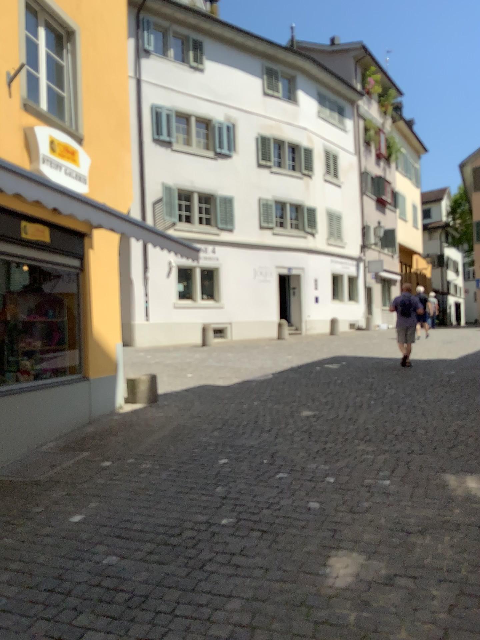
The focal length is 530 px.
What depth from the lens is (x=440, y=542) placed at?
322 centimetres

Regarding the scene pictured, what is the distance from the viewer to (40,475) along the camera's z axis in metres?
5.00

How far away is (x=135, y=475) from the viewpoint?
4805 millimetres

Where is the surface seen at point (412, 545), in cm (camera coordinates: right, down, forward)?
(105, 139, 321)

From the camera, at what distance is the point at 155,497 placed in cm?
422

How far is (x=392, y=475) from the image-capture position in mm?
4457

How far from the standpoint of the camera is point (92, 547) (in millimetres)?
3404

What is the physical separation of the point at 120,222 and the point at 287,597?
3.14 meters

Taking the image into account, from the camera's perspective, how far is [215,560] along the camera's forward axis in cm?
315

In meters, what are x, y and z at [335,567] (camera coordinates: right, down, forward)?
(0.54, 1.42, 3.00)

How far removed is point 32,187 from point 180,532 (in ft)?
8.18

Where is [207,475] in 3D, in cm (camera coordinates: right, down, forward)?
(-30, 139, 467)

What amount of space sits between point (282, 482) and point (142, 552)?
146cm

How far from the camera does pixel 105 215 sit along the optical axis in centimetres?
433

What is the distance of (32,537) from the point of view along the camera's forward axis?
11.8ft
